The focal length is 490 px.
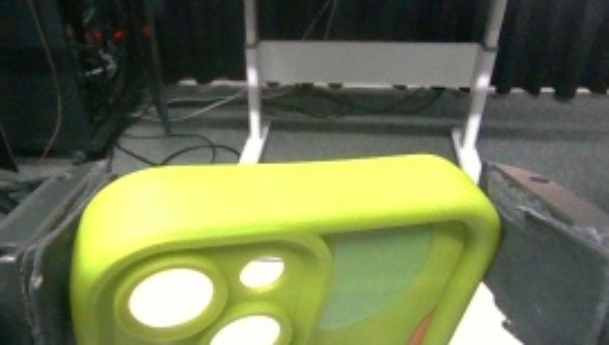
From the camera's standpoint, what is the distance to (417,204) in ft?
0.27

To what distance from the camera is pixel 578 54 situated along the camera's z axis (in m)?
2.04

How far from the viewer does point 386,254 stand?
0.09m

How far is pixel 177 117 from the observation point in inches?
78.33

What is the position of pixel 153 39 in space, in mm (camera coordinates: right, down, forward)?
(-477, -421, 1481)

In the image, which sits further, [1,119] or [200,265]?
[1,119]

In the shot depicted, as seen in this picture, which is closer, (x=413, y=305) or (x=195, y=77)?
(x=413, y=305)

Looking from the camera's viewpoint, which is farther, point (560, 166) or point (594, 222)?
point (560, 166)

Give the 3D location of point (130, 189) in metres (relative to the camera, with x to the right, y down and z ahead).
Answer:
(-0.027, 0.003, 0.074)

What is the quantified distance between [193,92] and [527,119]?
137.4cm

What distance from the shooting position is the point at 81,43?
5.597 ft

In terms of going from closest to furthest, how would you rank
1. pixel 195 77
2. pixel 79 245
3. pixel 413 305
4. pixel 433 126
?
pixel 79 245
pixel 413 305
pixel 433 126
pixel 195 77

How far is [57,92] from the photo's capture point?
1.47m

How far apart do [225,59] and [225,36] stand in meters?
0.11

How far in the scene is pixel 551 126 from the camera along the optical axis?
77.19 inches

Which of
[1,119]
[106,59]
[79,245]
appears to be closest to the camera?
[79,245]

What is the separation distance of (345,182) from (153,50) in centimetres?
155.7

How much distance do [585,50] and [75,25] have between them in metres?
1.96

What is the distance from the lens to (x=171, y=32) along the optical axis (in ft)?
6.84

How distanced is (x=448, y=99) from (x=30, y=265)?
84.87 inches

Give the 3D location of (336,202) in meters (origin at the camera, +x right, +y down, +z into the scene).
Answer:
(0.005, 0.005, 0.078)

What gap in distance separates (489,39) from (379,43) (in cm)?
32.2

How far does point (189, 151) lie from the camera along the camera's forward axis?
5.888 ft
